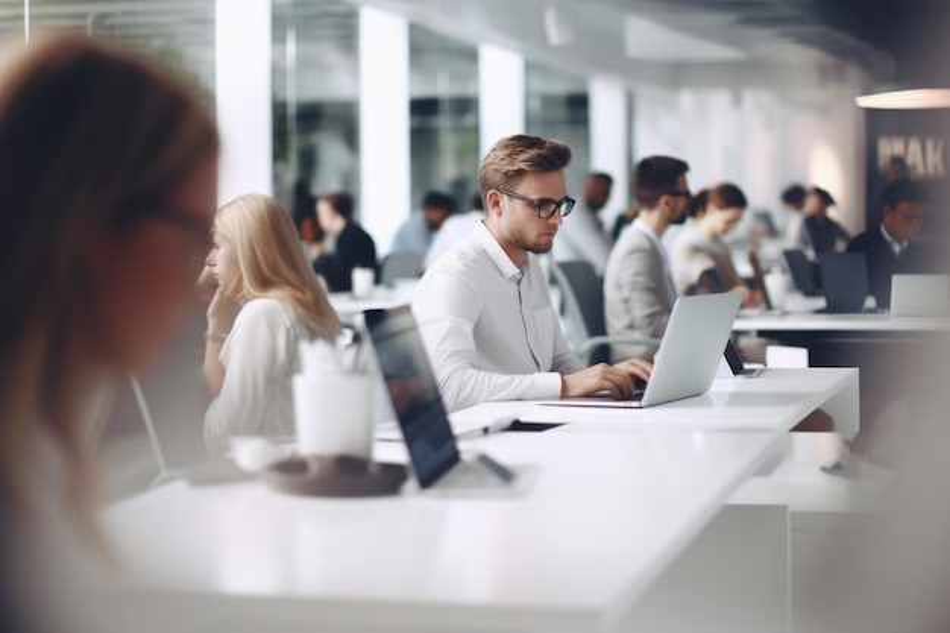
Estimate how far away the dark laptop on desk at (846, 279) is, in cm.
623.8
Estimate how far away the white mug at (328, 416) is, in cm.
191.3
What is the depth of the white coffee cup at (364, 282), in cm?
753.9
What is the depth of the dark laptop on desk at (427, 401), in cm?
196.2
